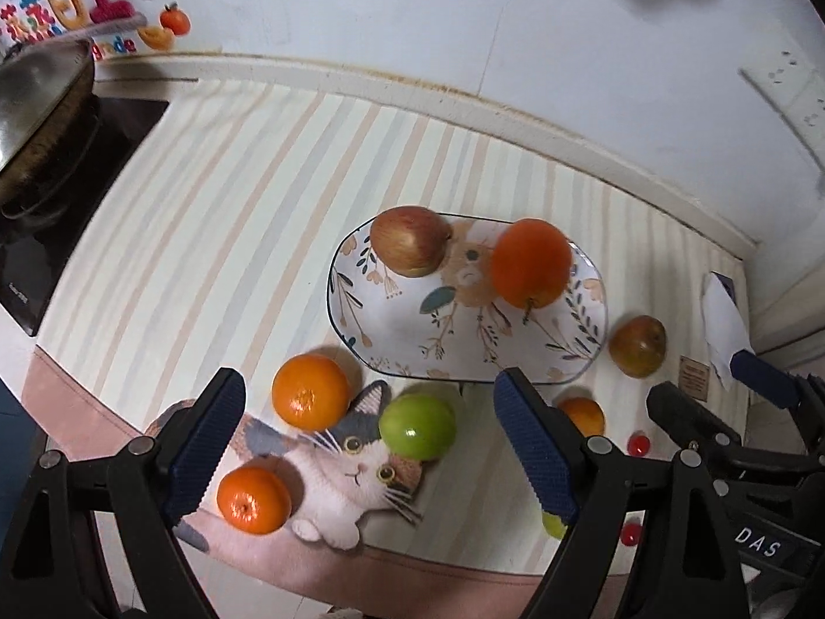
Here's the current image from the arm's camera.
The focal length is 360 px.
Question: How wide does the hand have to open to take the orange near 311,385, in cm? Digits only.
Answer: 6.1

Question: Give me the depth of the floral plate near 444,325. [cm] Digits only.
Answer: 31.9

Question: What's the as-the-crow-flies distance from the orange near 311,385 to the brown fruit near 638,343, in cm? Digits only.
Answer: 30.4

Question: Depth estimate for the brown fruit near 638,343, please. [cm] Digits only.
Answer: 26.7

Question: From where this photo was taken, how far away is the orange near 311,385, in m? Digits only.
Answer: 0.258

